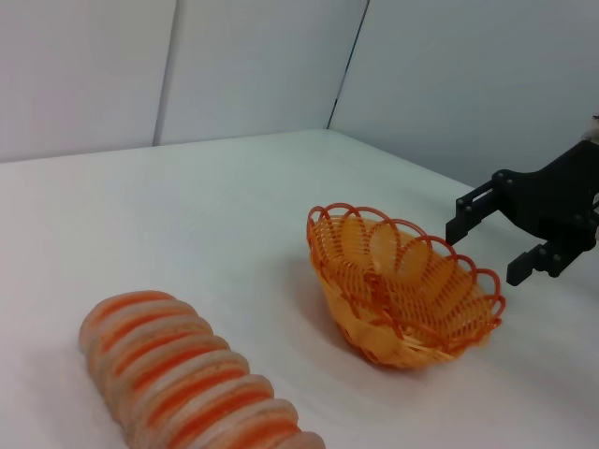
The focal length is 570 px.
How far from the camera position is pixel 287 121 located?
32.05 inches

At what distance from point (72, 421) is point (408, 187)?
569 mm

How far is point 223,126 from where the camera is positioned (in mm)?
689

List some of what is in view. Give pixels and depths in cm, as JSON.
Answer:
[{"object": "loaf", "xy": [188, 383], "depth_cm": 23.7}, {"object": "basket", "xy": [402, 291], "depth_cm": 42.6}]

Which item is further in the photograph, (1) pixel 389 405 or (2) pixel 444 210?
(2) pixel 444 210

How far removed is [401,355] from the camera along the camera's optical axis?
12.90 inches

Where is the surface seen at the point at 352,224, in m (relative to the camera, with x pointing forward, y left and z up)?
(0.447, -0.046, 0.002)

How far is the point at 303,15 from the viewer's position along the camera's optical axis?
71.9 centimetres

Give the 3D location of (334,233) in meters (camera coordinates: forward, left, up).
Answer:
(0.434, -0.032, -0.005)

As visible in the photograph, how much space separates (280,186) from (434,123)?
0.36 m

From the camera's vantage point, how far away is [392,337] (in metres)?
0.32

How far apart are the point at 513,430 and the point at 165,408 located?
20.9 cm

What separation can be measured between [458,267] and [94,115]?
34.0 centimetres

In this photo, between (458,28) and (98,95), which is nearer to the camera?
(98,95)

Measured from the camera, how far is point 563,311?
0.51 m

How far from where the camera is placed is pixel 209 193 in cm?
52.9

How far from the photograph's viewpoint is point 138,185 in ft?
1.63

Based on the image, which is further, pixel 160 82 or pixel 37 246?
pixel 160 82
